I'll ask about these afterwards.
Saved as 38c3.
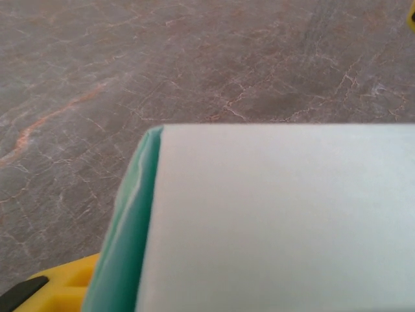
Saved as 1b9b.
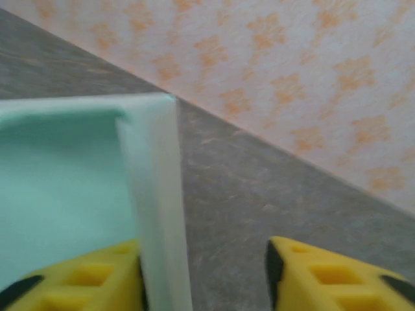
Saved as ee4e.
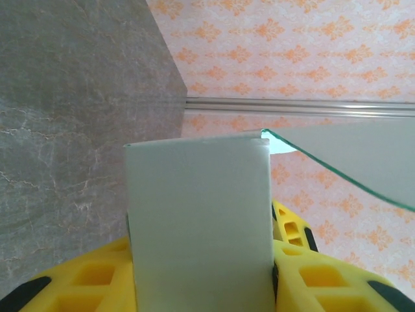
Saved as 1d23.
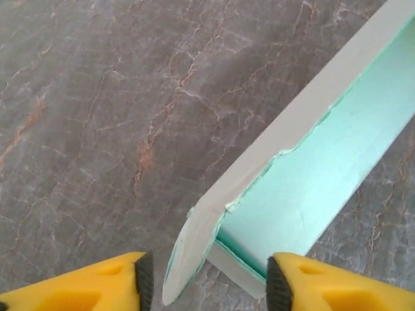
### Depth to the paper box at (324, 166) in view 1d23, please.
137 mm

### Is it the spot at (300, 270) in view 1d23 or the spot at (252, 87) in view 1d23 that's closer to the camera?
the spot at (300, 270) in view 1d23

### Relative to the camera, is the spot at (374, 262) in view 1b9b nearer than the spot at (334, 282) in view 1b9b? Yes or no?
no

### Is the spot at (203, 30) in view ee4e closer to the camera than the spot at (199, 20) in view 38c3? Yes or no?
no

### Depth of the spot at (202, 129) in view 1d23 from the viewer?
256 mm

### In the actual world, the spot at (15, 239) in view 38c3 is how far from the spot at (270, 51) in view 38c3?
281 mm

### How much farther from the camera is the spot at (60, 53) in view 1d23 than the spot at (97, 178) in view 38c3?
130 mm

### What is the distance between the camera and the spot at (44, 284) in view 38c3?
61 mm

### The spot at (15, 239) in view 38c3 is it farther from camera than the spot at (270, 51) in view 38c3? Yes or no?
no

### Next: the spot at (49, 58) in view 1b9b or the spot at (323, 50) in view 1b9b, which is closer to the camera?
the spot at (323, 50) in view 1b9b

